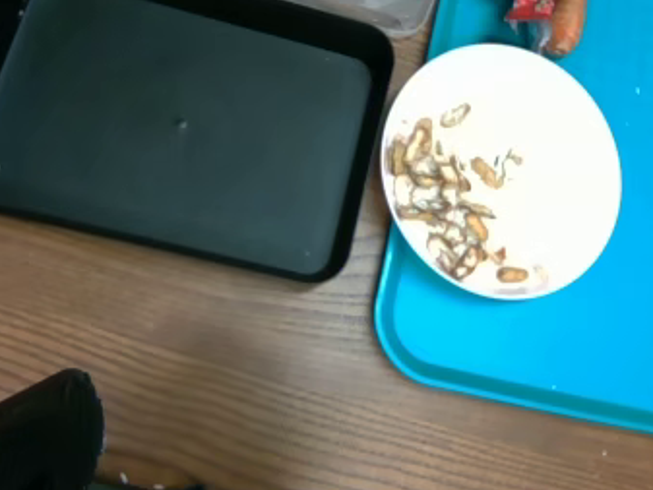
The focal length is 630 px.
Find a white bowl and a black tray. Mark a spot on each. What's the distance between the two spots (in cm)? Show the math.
White bowl: pixel (537, 117), depth ≈ 47.6 cm
Black tray: pixel (157, 105), depth ≈ 44.1 cm
Gap in the image plane ≈ 27.4 cm
Depth gap = 47.6 − 44.1 = 3.5 cm
Distance = √(gap in the image plane² + depth gap²) = √(27.4² + 3.5²) = 27.6 cm
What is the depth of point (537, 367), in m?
0.452
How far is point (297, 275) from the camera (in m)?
0.429
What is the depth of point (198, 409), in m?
0.405
